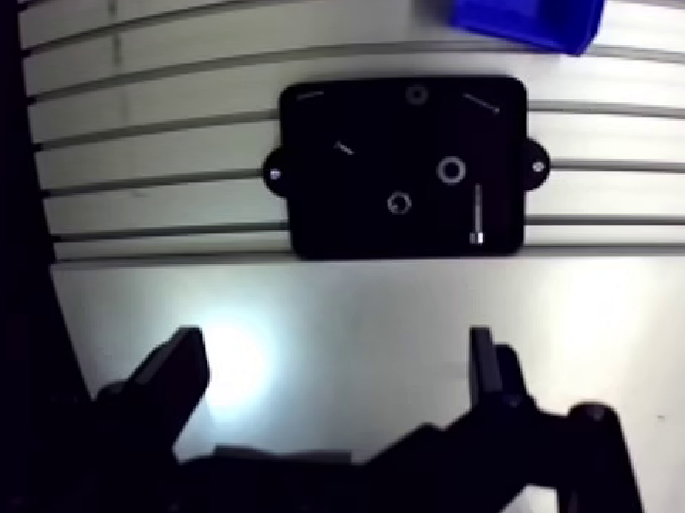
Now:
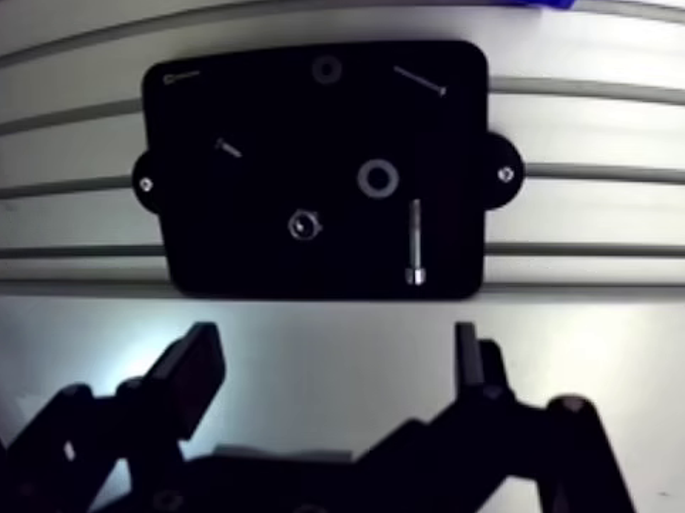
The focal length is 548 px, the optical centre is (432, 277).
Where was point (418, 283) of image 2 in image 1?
[479, 243]
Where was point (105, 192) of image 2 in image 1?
[232, 181]
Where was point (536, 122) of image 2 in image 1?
[559, 131]
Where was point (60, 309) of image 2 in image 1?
[182, 276]
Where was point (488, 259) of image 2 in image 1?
[526, 226]
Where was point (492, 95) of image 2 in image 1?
[529, 113]
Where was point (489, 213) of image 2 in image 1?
[528, 193]
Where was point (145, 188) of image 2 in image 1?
[273, 177]
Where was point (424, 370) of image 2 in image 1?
[480, 311]
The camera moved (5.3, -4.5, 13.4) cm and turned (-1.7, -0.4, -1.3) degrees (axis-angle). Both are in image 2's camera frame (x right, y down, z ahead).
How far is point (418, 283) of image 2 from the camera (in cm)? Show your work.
Match in image 1: (479, 243)
Lens distortion: small
Corrected for the turn = (479, 243) rotated by (1.7, 0.4, 1.3) degrees = (484, 228)
Parallax in x = 484 − 418 = 66 px
Pixels from centre = 484 − 432 = 52 px
Depth = (focal length × move right − pixels from centre × move ahead) / parallax = (548 × 5.3 − 52 × 13.4) / 66 = (2904.4 − 696.8) / 66 = 2207.6 / 66 = 33.4 cm
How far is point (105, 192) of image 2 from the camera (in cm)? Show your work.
Match in image 1: (232, 181)
Lens distortion: too large to triangulate
Depth by eye ≈ 32.0 cm
